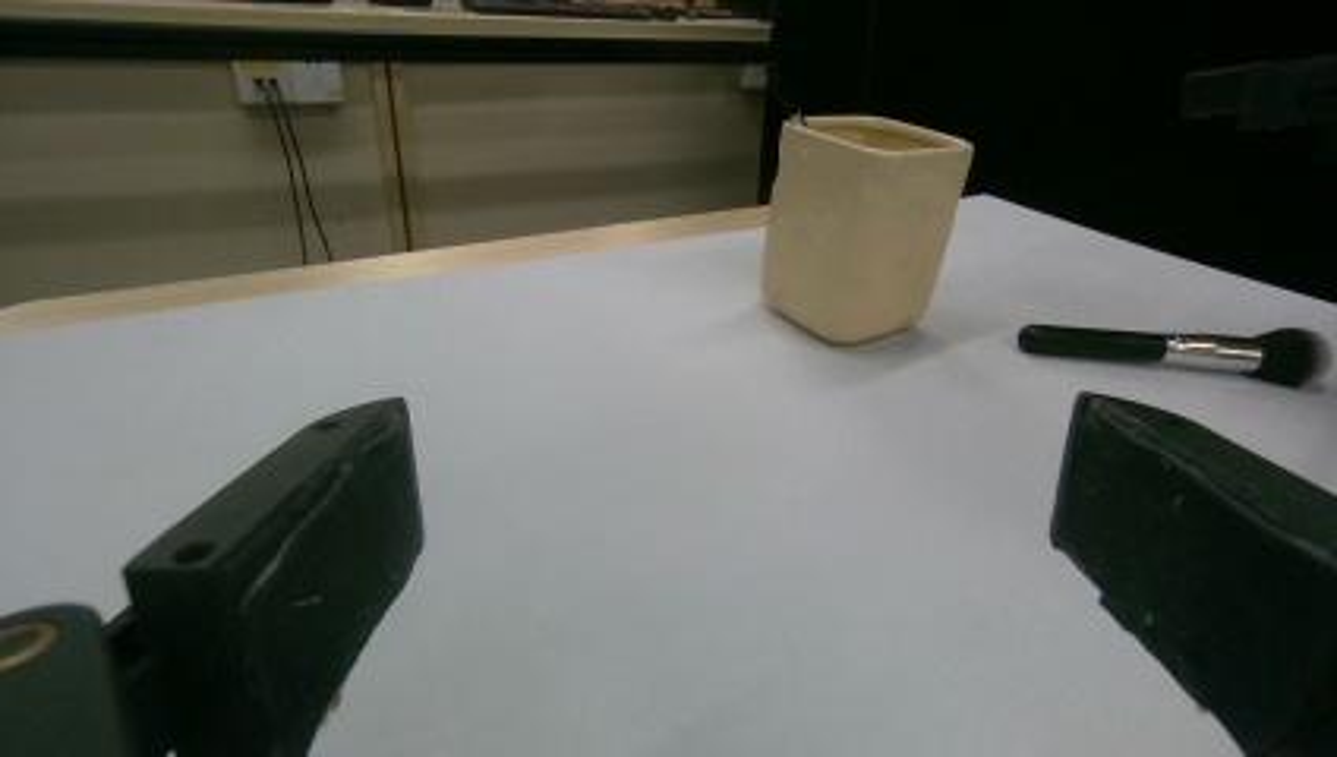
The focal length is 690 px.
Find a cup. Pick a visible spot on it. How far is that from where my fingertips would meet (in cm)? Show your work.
Where the fingertips would meet: pixel (727, 424), depth ~ 11.4 cm
Cup: pixel (871, 181), depth ~ 33.2 cm
Ahead = object depth - fingertip depth = 33.2 - 11.4 = 21.8 cm
Right of the fingertips ~ 8.9 cm
Down from the fingertips ~ -10.4 cm
Straight-line distance = sqrt(ahead**2 + right**2 + down**2) = sqrt(21.8**2 + 8.9**2 + (-10.4)**2) = 25.7 cm
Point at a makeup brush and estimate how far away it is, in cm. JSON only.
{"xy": [1284, 354], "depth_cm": 37.4}
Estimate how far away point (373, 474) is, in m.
0.081
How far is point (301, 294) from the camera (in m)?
0.391
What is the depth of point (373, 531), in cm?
8.0
